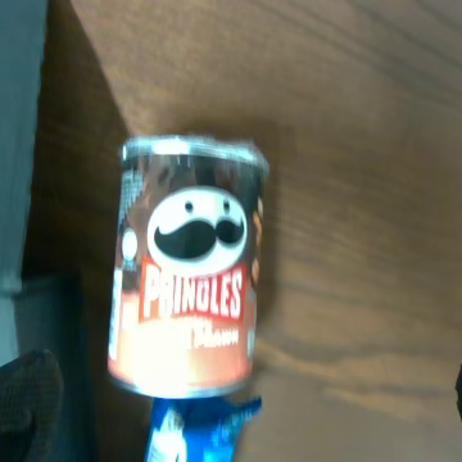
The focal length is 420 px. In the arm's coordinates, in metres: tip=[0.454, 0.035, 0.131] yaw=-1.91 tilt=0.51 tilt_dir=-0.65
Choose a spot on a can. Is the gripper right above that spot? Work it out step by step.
Can: at (188, 262)
Going straight down, the gripper lands at: (221, 325)
Error right in the image ≈ -0.014 m
Error up in the image ≈ 0.025 m
Image right, in the arm's axes = (cos(yaw), sin(yaw)) = (cos(-1.91), sin(-1.91)) = (-0.333, -0.943)
Image up, in the arm's axes = (-sin(yaw), cos(yaw)) = (0.943, -0.333)
Move = error right × image right + error up × image up = -0.014 × (-0.333, -0.943) + 0.025 × (0.943, -0.333) = (0.028, 0.005) m
Goal = tip + move = (0.454, 0.035) + (0.028, 0.005) = (0.482, 0.040) m
Distance to move = √(0.028² + 0.005²) = 0.028 m
Lined up (within 0.02 m)? 0.028 ≥ 0.02, so no
